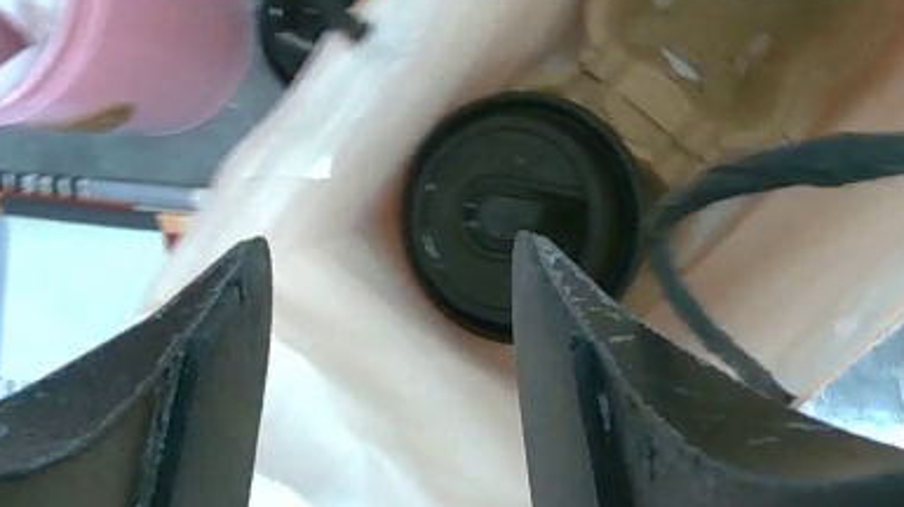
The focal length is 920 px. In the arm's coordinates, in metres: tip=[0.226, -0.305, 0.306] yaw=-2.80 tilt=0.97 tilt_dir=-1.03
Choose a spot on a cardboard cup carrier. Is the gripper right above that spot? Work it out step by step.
Cardboard cup carrier: pixel (740, 22)
Where the gripper would land: (540, 221)
Gap right in the picture ≈ 0.074 m
Gap up in the picture ≈ 0.083 m
Picture right, in the arm's axes = (cos(yaw), sin(yaw)) = (cos(-2.80), sin(-2.80)) = (-0.942, -0.335)
Picture up, in the arm's axes = (-sin(yaw), cos(yaw)) = (0.335, -0.942)
Move = gap right × picture right + gap up × picture up = 0.074 × (-0.942, -0.335) + 0.083 × (0.335, -0.942) = (-0.042, -0.103) m
Goal = tip + move = (0.226, -0.305) + (-0.042, -0.103) = (0.184, -0.408) m
Distance to move = √((-0.042)² + (-0.103)²) = 0.111 m
Lined up (within 0.02 m)? 0.111 ≥ 0.02, so no
